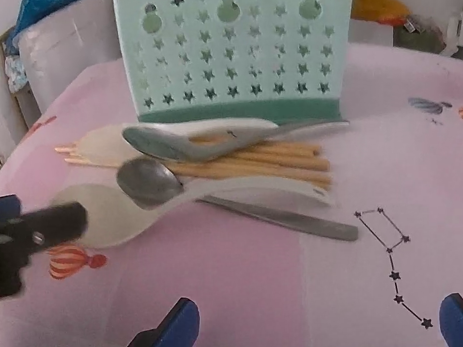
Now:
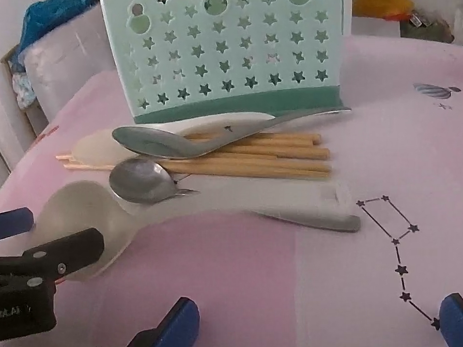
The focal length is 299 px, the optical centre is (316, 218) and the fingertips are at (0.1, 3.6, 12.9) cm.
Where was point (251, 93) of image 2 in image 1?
[255, 100]
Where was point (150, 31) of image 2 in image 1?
[161, 32]
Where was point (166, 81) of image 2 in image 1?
[173, 82]
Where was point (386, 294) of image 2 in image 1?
[381, 296]
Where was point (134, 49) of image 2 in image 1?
[144, 49]
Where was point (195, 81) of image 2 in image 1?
[202, 85]
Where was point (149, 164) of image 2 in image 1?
[156, 164]
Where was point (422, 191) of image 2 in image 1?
[414, 205]
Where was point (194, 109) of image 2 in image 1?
[199, 112]
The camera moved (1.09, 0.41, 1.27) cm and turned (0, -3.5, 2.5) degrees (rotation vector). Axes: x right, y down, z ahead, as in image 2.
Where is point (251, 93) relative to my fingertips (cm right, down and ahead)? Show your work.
Match in image 1: (255, 100)
Lens distortion: noticeable, but triangulation still works here
Corrected for the turn = (255, 100) rotated by (0, 3.5, -2.5) degrees = (269, 104)
Parallax in x = 269 - 251 = 18 px
Pixels from centre = 269 - 316 = -47 px
Depth = (focal length × move right - pixels from centre × move ahead) / parallax = (299 × 1.09 - (-47) × 1.27) / 18 = (325.91 - (-59.69)) / 18 = 385.6 / 18 = 21.4 cm
Right of the camera ≈ -5.1 cm
Down from the camera ≈ -9.7 cm
From the fingertips = (right, down, depth) - fingertips = (-5.1, -9.7, 21.4) - (0.1, 3.6, 12.9) = (-5.2, -13.3, 8.5) cm
Between the fingers? no
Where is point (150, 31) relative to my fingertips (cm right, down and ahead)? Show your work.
Match in image 1: (161, 32)
Lens distortion: too large to triangulate
Depth by eye ≈ 15.8 cm
Right of the camera ≈ -11.9 cm
Down from the camera ≈ -13.4 cm
From the fingertips = (right, down, depth) - fingertips = (-11.9, -13.4, 15.8) - (0.1, 3.6, 12.9) = (-12.0, -17.0, 2.9) cm
Between the fingers? no
